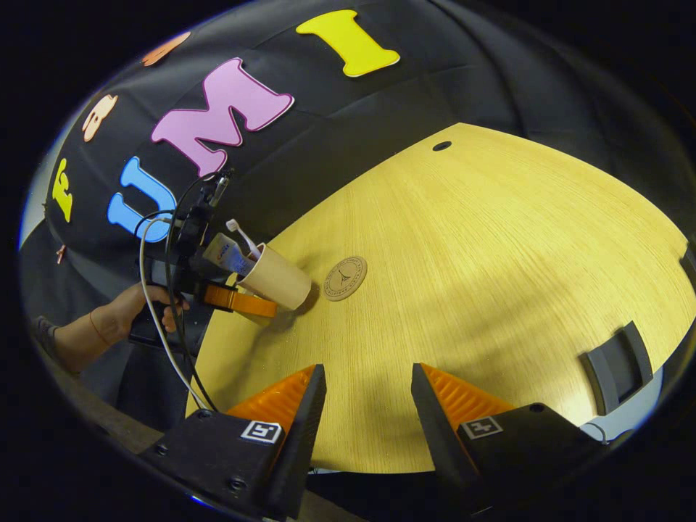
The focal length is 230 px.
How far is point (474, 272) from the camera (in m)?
0.23
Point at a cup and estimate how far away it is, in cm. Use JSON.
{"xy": [279, 283], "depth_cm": 30.6}
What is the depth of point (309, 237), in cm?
57.9
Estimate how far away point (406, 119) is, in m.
0.51
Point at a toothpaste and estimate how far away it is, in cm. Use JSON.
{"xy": [226, 254], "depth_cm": 27.6}
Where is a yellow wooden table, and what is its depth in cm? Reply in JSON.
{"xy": [507, 254], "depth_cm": 20.7}
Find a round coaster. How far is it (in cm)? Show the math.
Pixel: (345, 278)
Edges: (324, 295), (366, 261)
Size in the image = √((366 - 324)² + (295 - 261)²) = 54 px
Physical size ≈ 9.0 cm
Depth = focal length · physical size / size in the image = 230 · 9.0 / 54 = 38.3 cm
